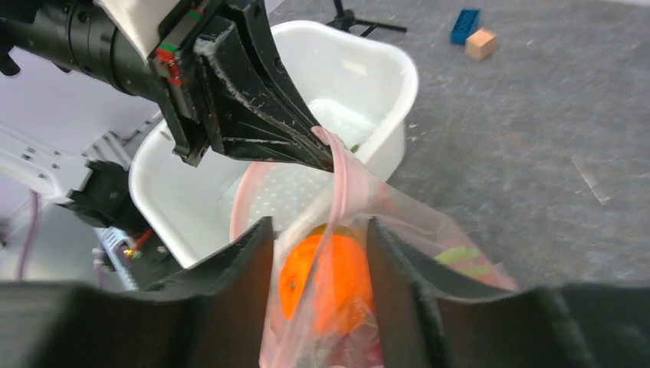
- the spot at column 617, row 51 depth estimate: 18.3 inches
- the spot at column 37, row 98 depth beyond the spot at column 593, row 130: 8.6 inches
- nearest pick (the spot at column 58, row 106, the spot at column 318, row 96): the spot at column 318, row 96
